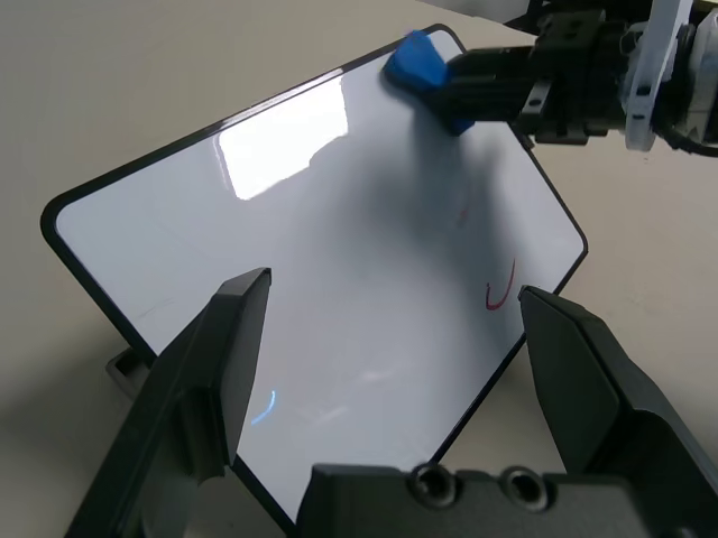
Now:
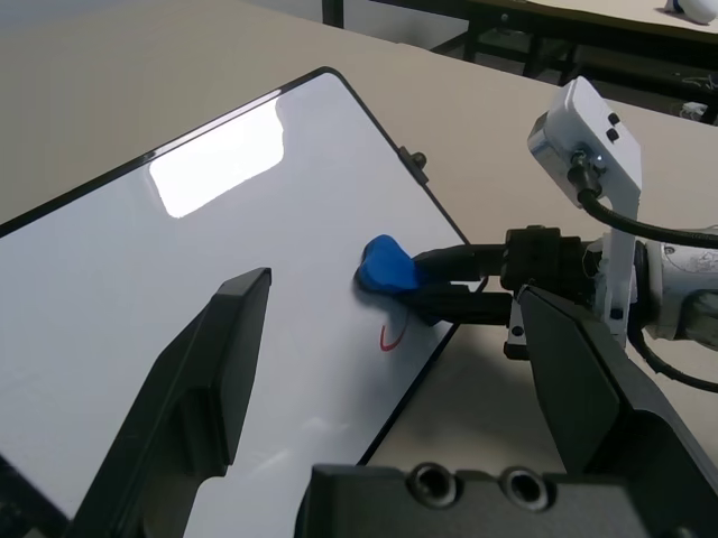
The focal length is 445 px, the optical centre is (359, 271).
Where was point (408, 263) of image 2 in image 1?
moved
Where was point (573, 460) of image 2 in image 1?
on the gripper
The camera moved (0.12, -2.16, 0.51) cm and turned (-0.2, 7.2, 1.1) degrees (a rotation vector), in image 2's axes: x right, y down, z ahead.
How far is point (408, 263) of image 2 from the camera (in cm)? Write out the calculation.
Match in image 1: it moved, so can't triangulate
Estimated depth ~ 32.0 cm
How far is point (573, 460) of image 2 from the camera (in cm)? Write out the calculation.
Match in image 1: it moves with the camera, so can't triangulate
Estimated depth ~ 9.1 cm
